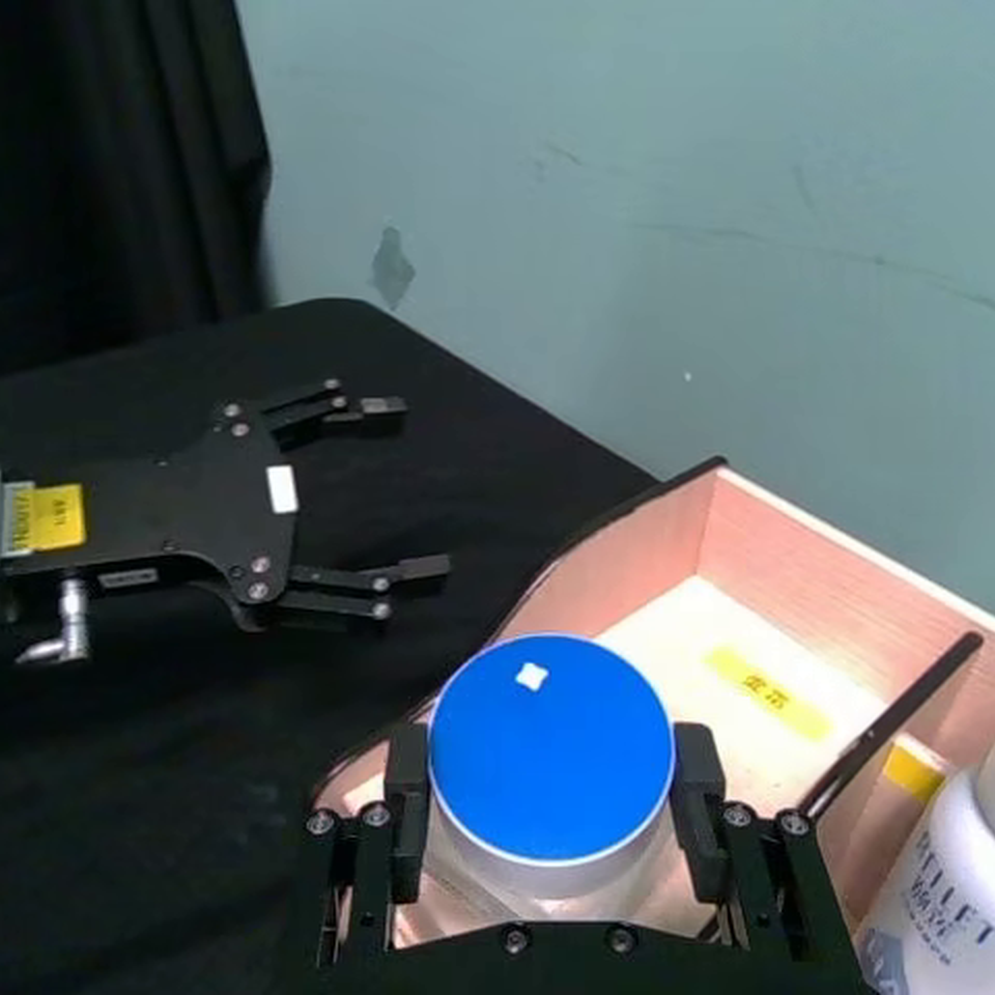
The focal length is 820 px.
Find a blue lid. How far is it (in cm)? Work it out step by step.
Pixel: (552, 745)
Edge pixels: (430, 747), (672, 747)
Size in the image = 672 − 430 = 242 px
True size ≈ 4.5 cm
Depth = focal length × true size / size in the image = 820 × 4.5 / 242 = 15.2 cm
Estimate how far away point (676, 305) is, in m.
0.496
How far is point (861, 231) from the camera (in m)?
0.390
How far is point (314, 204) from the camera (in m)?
0.808
